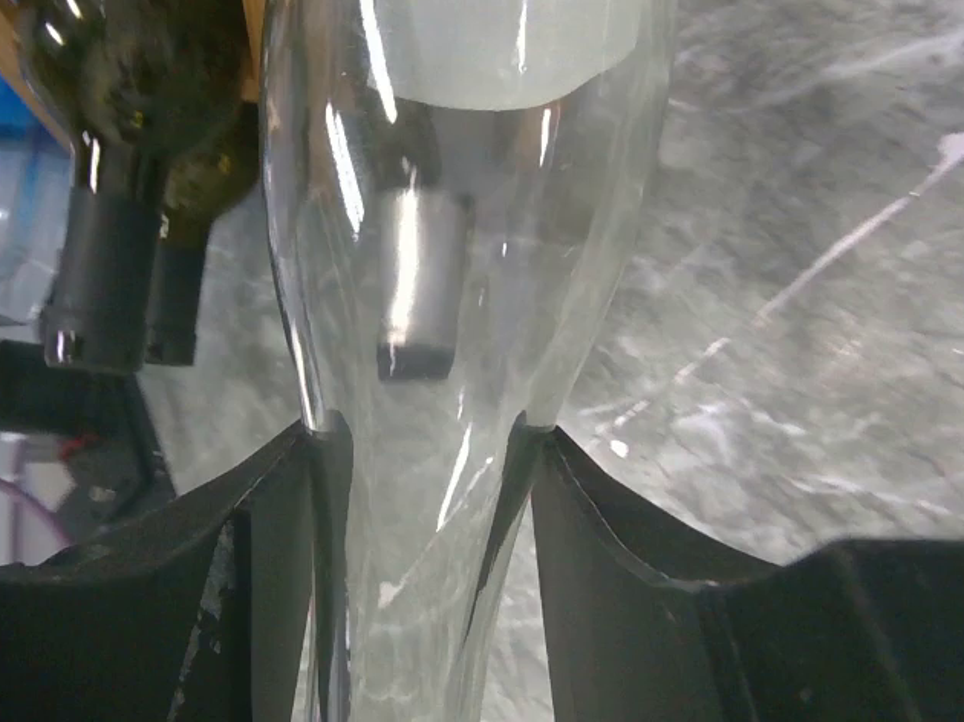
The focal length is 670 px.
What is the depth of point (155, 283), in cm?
23.3
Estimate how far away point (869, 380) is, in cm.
23.2
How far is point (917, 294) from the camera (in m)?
0.228
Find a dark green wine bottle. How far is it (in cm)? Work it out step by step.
Location: (214, 175)
Opposite edges: (149, 362), (233, 122)
Span in the image = √((233 - 149)² + (362 - 122)²) = 254 px
Physical span ≈ 9.2 cm
Distance from the camera = focal length · physical span / span in the image = 670 · 9.2 / 254 = 24.3 cm
